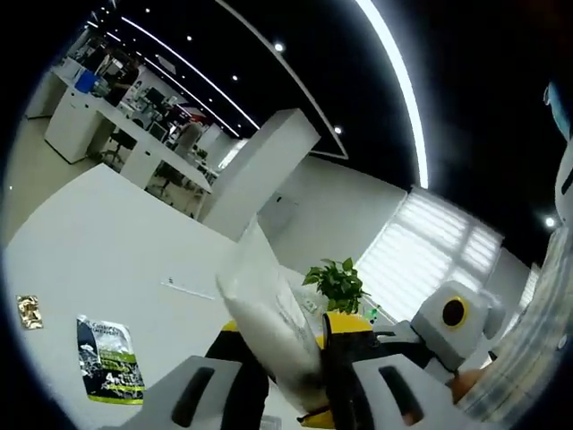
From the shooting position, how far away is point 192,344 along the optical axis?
0.31 m

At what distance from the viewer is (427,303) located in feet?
0.44

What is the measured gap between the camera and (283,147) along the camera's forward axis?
2.65m

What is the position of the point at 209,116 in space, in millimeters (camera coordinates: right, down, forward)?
(-2437, -3133, 4305)

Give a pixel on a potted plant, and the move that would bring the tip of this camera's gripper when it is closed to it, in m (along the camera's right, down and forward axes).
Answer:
[335, 285], offset (0.221, 0.268, 0.851)

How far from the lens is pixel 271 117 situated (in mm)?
2828

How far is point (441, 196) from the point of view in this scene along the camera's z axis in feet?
6.75

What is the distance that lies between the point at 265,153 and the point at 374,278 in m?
2.25

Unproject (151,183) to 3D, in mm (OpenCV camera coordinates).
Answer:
(-2292, -691, 2334)

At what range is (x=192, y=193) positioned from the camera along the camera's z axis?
3.08 meters

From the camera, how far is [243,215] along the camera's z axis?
278.4 centimetres

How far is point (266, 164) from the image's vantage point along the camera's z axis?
2.63 m

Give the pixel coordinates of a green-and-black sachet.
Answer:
(106, 360)

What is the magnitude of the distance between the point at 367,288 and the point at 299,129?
97.67 inches

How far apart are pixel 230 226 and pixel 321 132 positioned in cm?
217.5

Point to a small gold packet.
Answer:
[29,313]

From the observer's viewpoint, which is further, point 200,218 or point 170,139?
point 170,139

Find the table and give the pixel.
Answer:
[106, 260]

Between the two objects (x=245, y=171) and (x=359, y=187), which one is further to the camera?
(x=359, y=187)

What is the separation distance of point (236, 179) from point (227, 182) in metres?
0.15

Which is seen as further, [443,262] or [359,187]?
[359,187]
